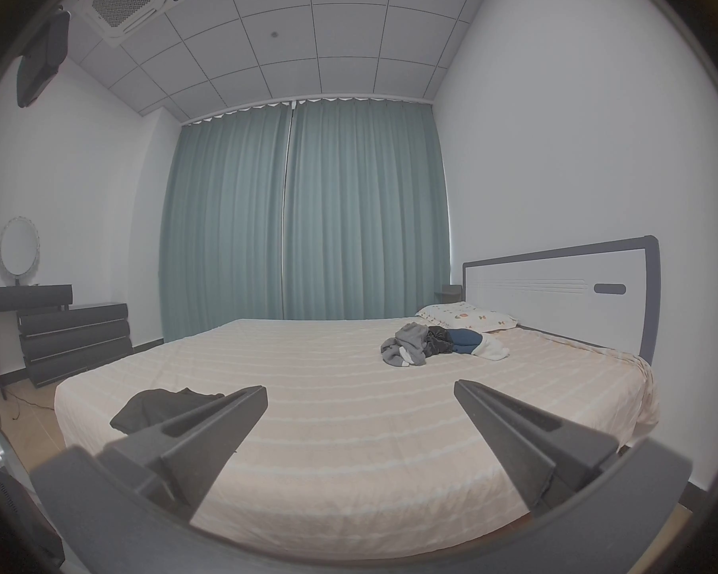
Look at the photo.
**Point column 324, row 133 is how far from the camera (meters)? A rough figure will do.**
About 1.9 metres

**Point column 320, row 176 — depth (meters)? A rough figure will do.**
About 1.9 metres

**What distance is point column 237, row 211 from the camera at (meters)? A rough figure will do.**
About 1.9 metres

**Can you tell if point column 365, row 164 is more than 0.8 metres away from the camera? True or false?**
True

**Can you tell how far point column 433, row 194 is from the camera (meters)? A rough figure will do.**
About 2.0 metres

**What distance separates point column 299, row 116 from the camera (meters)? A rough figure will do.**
About 1.9 metres

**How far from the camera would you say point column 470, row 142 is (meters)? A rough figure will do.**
About 1.4 metres

